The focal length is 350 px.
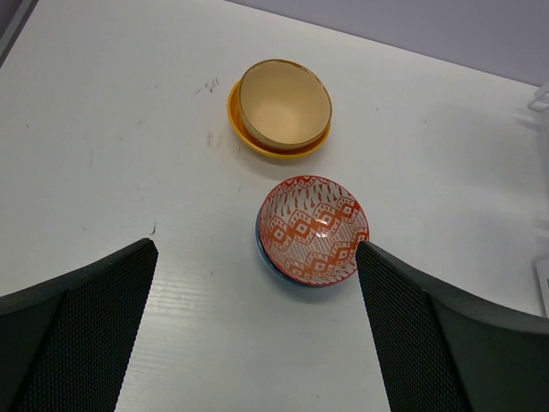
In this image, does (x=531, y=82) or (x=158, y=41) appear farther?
(x=531, y=82)

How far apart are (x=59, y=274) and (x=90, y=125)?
176mm

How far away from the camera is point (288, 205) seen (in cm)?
39.2

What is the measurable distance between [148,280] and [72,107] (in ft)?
1.184

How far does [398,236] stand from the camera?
0.444 metres

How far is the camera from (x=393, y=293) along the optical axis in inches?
4.19

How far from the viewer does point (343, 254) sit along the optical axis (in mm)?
380

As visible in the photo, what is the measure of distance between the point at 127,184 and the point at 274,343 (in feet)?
0.776

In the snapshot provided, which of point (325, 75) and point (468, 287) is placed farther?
point (325, 75)

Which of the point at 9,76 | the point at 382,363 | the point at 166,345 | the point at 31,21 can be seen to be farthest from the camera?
the point at 31,21

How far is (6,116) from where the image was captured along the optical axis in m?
0.388

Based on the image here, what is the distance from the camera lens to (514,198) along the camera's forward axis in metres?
0.514

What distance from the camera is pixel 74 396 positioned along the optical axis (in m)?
0.088

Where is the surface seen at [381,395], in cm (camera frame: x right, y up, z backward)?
(11.1, -19.8, -36.6)

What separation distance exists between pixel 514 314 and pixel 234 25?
21.35 inches

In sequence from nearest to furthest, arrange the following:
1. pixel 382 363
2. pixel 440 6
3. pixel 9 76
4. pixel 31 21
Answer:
1. pixel 382 363
2. pixel 9 76
3. pixel 31 21
4. pixel 440 6

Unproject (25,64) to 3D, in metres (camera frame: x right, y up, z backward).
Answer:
(-0.304, 0.174, -0.418)

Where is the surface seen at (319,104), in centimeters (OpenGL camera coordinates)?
(5.3, 12.1, -41.7)

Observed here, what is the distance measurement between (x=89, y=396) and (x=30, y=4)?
1.867 feet

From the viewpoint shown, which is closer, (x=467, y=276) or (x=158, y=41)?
(x=467, y=276)

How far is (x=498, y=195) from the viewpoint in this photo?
509mm

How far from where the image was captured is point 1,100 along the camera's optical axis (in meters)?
0.394

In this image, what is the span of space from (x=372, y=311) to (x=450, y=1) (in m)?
0.548
